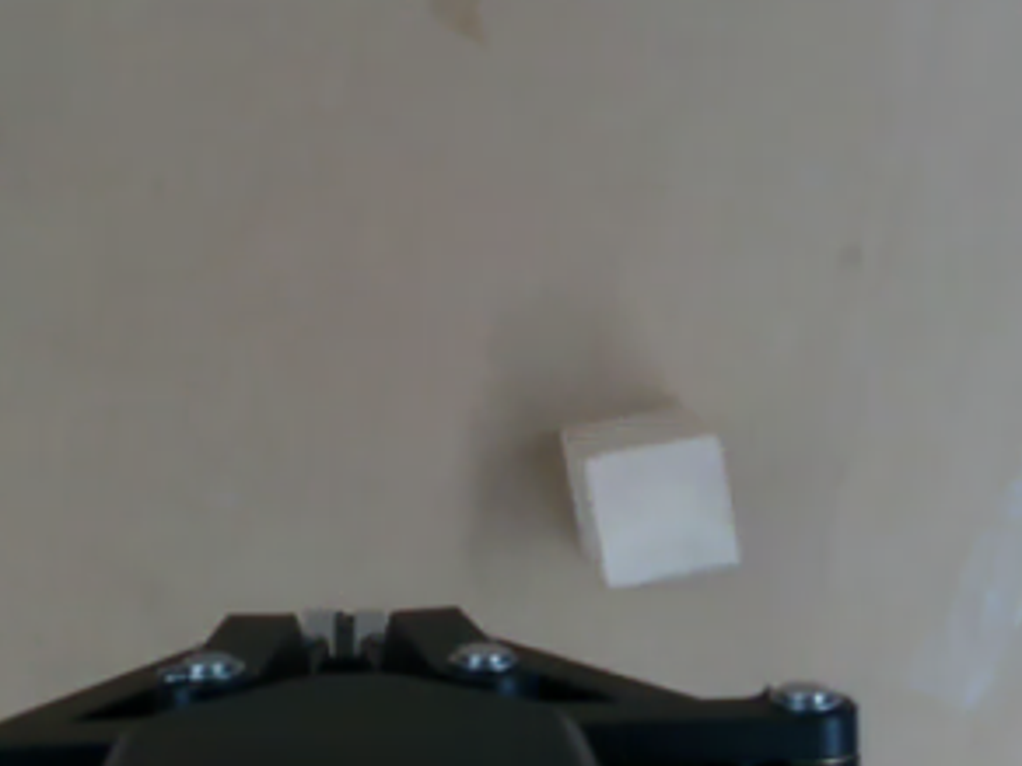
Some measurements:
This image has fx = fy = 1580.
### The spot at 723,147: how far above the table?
0.0 cm

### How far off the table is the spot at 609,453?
2.9 cm

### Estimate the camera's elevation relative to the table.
36.8 cm

